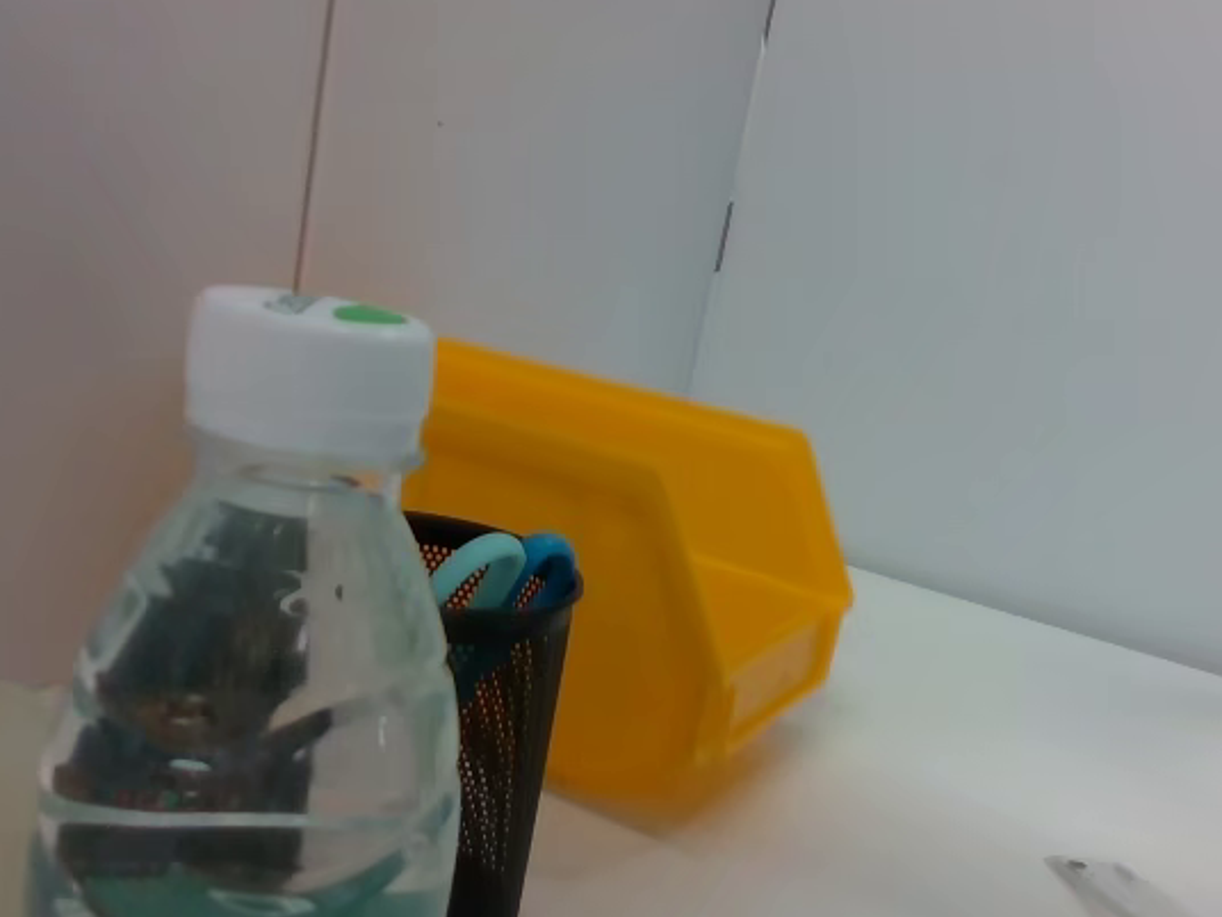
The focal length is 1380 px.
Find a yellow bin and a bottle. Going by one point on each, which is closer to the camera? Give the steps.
Yellow bin: pixel (561, 459), depth ≈ 44.5 cm
Bottle: pixel (249, 836), depth ≈ 18.1 cm
Depths: 18.1 < 44.5
Closer: bottle
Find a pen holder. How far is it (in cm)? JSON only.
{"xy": [507, 653], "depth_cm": 32.1}
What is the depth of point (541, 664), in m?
0.333
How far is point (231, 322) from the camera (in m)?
0.176
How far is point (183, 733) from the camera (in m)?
0.180
